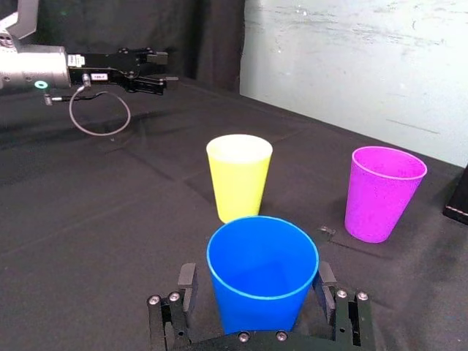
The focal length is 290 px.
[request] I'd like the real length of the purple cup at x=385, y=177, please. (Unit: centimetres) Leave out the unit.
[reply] 9.4
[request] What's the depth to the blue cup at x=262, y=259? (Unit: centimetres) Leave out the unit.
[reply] 20.5
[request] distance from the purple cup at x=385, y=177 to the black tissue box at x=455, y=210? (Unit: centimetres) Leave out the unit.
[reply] 14.5
